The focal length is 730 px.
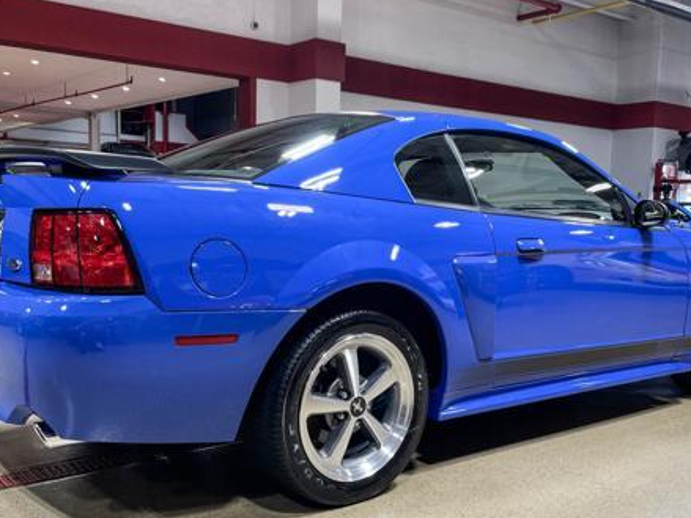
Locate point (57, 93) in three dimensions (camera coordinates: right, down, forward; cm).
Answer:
(-687, -393, 1767)

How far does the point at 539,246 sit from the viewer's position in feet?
8.63

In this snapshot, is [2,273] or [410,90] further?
[410,90]

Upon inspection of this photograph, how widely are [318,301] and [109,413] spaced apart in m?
0.64

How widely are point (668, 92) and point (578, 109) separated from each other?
249cm

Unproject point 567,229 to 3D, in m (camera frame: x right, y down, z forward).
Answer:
(0.84, -0.11, 2.80)

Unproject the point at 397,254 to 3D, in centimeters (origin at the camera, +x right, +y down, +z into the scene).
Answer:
(16, -1, 227)

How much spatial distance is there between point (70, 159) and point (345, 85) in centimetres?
1038

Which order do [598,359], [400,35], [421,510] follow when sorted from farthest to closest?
[400,35] > [598,359] > [421,510]

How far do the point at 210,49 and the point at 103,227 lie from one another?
359 inches

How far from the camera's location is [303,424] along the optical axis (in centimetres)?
212

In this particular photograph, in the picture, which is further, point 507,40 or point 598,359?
point 507,40

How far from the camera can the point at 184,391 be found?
1920 mm

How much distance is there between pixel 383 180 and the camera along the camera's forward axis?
7.78 ft

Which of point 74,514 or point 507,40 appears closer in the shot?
point 74,514

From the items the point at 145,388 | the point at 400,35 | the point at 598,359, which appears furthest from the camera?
the point at 400,35

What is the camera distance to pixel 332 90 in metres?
11.1

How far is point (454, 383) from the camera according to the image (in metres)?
2.47

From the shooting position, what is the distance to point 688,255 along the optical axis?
334cm

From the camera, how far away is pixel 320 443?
227 cm

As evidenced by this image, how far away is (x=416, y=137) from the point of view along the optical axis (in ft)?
8.32

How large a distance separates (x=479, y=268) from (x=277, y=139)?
82 cm

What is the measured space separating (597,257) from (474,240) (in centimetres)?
67
